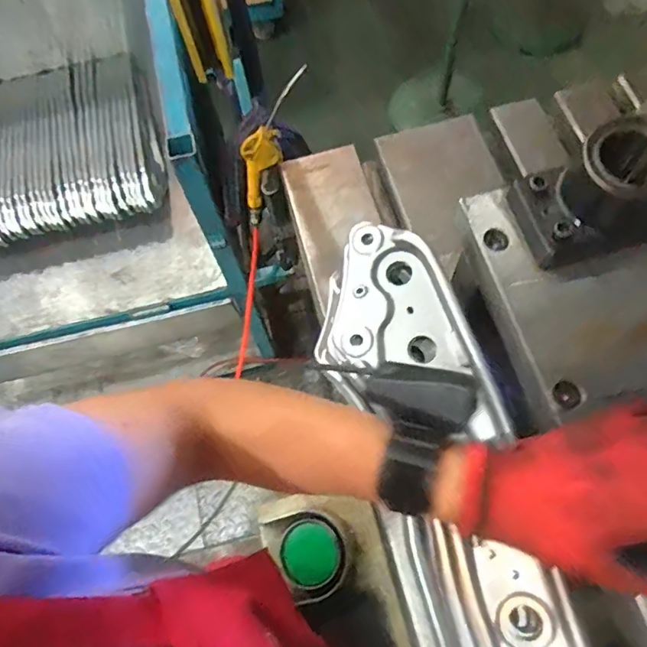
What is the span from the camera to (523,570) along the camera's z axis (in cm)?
39.7

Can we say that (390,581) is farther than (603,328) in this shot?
Yes

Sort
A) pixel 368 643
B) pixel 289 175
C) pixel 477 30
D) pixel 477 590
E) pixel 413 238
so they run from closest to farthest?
pixel 477 590
pixel 413 238
pixel 368 643
pixel 289 175
pixel 477 30

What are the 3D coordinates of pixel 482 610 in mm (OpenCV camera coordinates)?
(124, 224, 403)

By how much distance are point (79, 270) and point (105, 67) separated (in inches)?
17.22

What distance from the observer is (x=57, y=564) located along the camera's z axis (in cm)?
21.2

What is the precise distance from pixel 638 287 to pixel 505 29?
192.6 centimetres

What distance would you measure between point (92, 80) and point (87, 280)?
1.363 ft

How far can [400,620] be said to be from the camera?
541 mm

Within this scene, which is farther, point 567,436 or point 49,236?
point 49,236

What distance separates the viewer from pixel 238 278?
37.27 inches

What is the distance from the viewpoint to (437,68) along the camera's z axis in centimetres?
201.1

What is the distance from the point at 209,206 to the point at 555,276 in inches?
23.28

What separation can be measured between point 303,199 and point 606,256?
0.40 m

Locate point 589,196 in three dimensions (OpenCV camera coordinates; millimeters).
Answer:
(204, -98, 396)

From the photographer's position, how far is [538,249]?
1.324 feet

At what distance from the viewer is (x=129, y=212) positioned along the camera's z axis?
3.278ft

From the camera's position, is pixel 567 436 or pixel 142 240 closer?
pixel 567 436

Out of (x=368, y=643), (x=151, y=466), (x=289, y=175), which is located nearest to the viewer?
(x=151, y=466)

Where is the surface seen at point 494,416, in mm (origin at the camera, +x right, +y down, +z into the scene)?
(139, 76, 420)

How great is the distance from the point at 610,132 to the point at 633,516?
258 mm

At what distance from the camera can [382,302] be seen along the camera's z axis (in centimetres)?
46.8

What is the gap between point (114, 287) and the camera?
1064 millimetres
